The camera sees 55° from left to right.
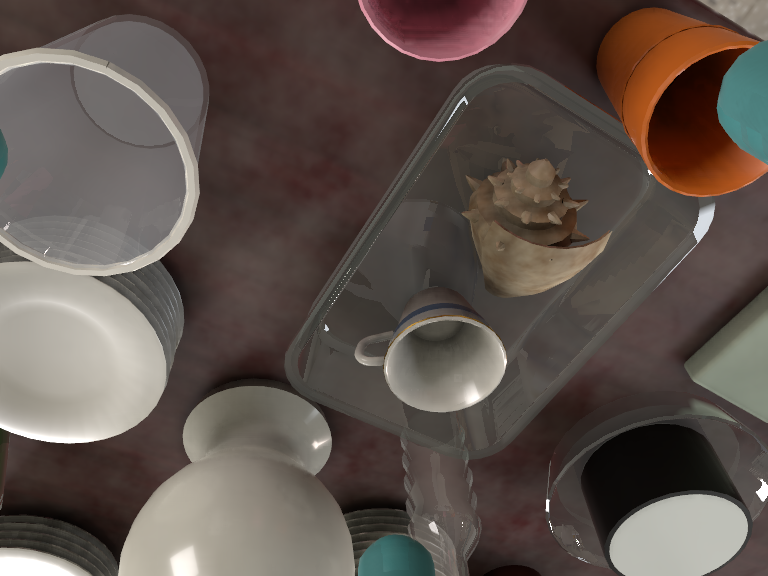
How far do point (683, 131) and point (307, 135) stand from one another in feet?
0.718

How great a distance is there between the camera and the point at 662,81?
0.334m

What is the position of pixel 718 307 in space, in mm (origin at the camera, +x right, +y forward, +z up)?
(245, 540, -14)

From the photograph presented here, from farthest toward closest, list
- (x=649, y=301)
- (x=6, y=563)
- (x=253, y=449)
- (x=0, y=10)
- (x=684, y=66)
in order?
(x=6, y=563)
(x=649, y=301)
(x=253, y=449)
(x=0, y=10)
(x=684, y=66)

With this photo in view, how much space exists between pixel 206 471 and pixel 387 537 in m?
0.313

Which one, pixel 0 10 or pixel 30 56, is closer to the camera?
pixel 30 56

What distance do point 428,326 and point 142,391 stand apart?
0.199m

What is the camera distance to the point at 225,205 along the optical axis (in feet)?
1.570

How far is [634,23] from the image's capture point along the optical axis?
15.92 inches

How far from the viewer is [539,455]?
0.616 m

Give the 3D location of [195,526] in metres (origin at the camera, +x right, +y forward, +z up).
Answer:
(-0.109, 0.425, -0.138)

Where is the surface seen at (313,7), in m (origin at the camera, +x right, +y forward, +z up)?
(-0.040, 0.414, 0.158)

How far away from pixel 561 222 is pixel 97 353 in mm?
294

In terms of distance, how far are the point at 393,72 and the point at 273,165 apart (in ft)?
0.312

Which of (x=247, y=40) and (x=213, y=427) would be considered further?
(x=213, y=427)

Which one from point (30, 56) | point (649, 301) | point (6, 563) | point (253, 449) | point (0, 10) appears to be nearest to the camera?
point (30, 56)

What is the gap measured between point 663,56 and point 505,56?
108 millimetres

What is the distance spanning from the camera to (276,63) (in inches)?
16.92

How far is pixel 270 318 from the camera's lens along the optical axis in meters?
0.529

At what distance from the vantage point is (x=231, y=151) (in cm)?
45.8

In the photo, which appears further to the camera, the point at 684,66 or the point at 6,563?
the point at 6,563

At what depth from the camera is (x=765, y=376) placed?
54.9cm

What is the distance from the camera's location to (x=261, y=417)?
544mm
